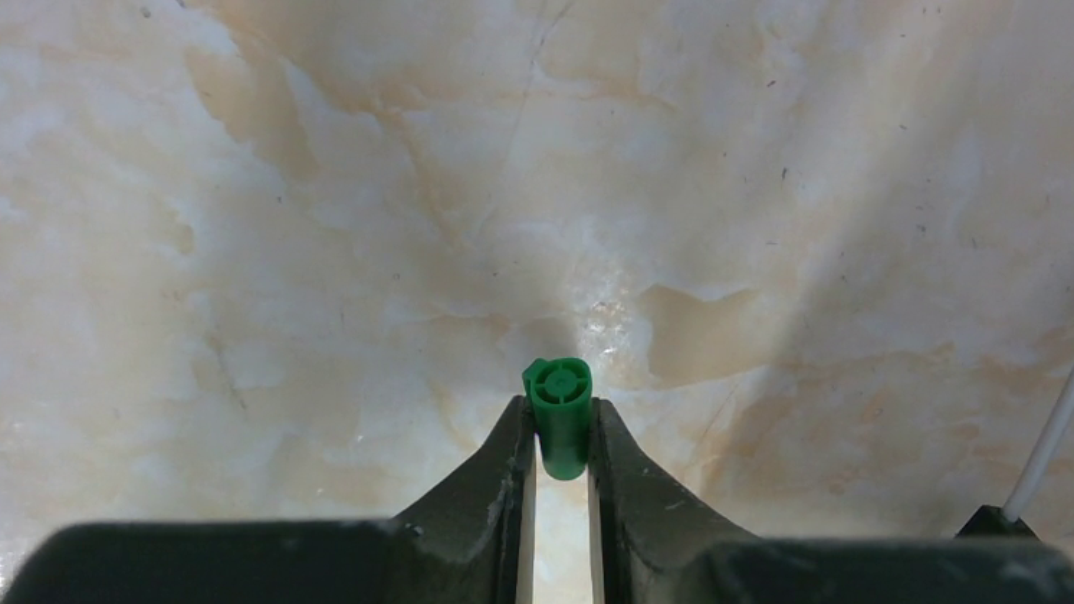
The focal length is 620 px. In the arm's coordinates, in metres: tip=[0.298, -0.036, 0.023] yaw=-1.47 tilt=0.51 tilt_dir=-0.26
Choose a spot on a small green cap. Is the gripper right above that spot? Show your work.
Small green cap: at (555, 377)
Where the gripper would land: (563, 414)
Gap right in the picture ≈ -0.005 m
Gap up in the picture ≈ 0.019 m
Picture right, in the arm's axes = (cos(yaw), sin(yaw)) = (cos(-1.47), sin(-1.47)) = (0.101, -0.995)
Picture up, in the arm's axes = (-sin(yaw), cos(yaw)) = (0.995, 0.101)
Move = gap right * picture right + gap up * picture up = -0.005 * (0.101, -0.995) + 0.019 * (0.995, 0.101) = (0.018, 0.007) m
New position = tip + move = (0.298, -0.036) + (0.018, 0.007) = (0.316, -0.029) m
Distance to move = sqrt(0.018^2 + 0.007^2) = 0.019 m
Lined up (within 0.02 m)? 0.019 < 0.02, so yes
